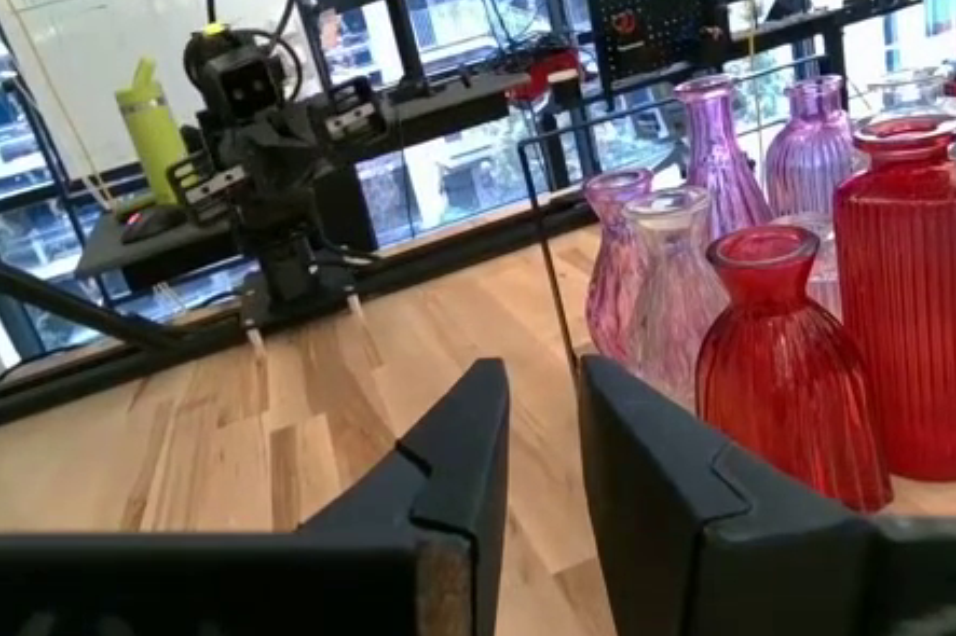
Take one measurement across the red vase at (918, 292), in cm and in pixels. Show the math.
Real size ≈ 13.7 cm
Opposite edges: (914, 117), (923, 477)
Apparent size = √((923 − 914)² + (477 − 117)²) = 360 px
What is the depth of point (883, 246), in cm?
24.5
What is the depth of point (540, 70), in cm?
260.0
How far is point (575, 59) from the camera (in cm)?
260.7
